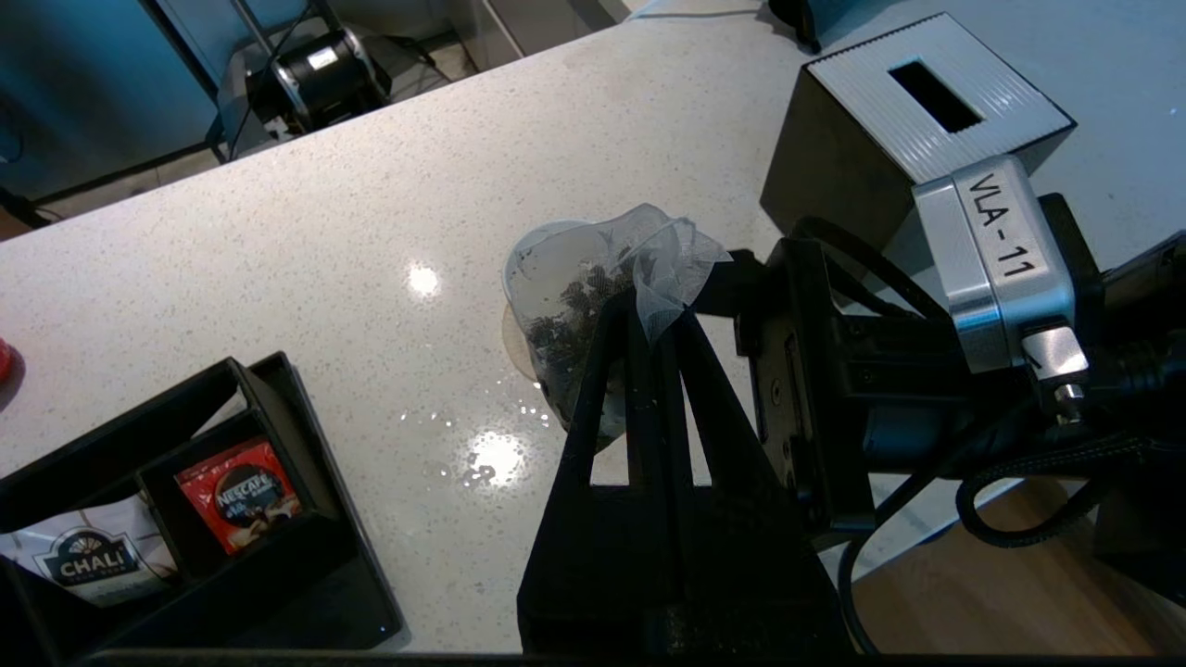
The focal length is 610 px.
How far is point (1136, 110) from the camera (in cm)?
60.4
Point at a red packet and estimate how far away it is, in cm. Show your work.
Location: (236, 487)
Opposite edges: (202, 516), (282, 467)
Size in pixels = √((282 − 202)² + (516 − 467)²) = 94 px
Actual size ≈ 6.1 cm
Distance from the camera = focal length × actual size ÷ size in pixels = 610 × 6.1 ÷ 94 = 39.6 cm
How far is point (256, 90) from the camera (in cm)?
148.6
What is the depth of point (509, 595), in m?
0.420
